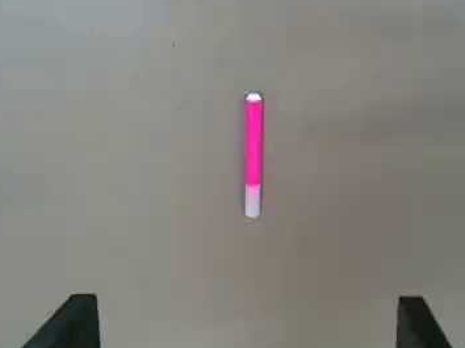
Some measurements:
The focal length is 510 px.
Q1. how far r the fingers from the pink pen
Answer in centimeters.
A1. 38.3 centimeters.

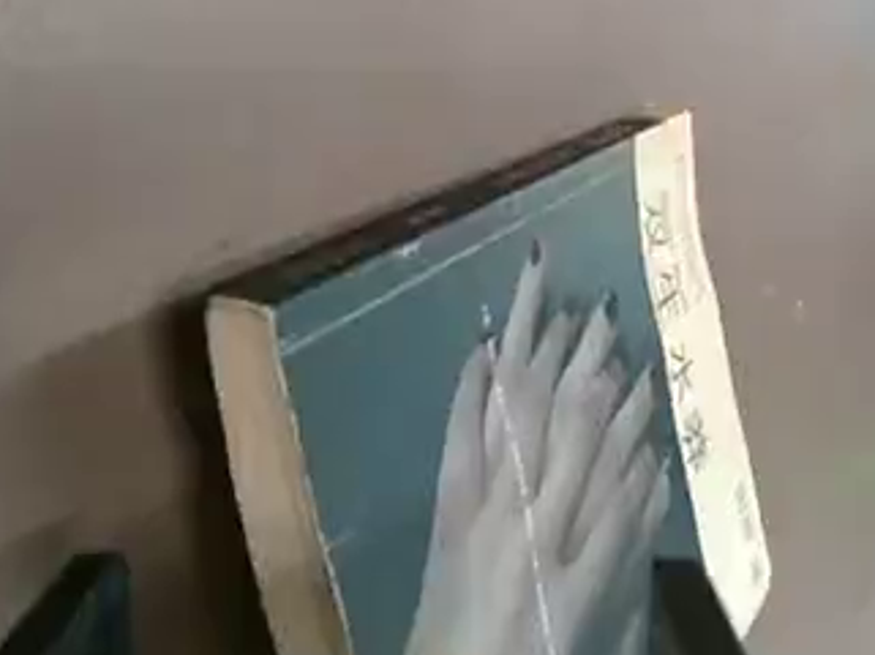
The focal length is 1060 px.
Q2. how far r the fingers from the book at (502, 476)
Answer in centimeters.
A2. 6.2 centimeters.

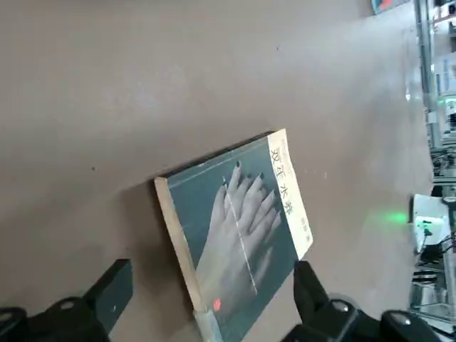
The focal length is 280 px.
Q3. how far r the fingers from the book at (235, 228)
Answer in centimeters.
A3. 10.2 centimeters.

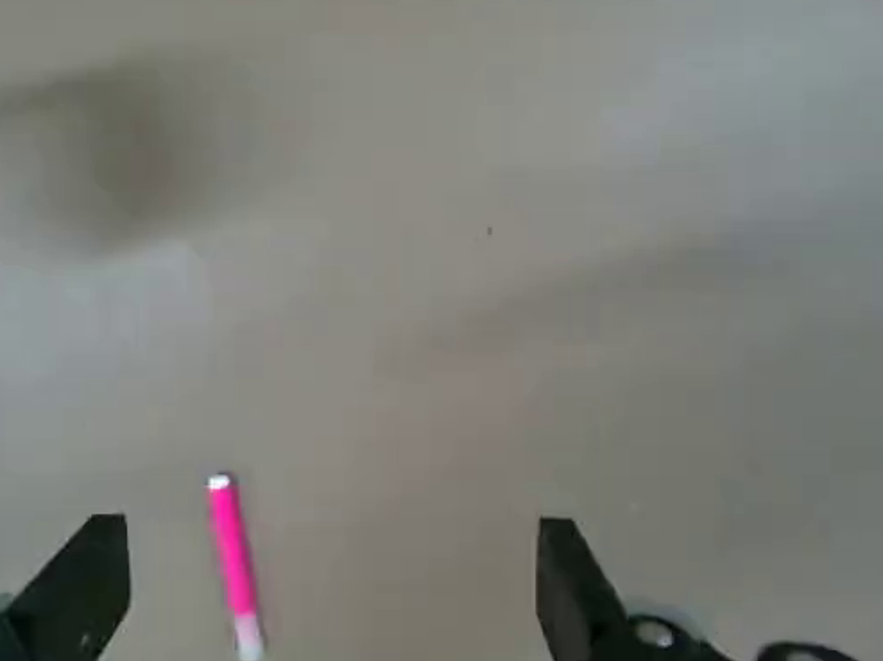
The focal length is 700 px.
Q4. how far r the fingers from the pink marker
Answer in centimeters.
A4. 35.8 centimeters.

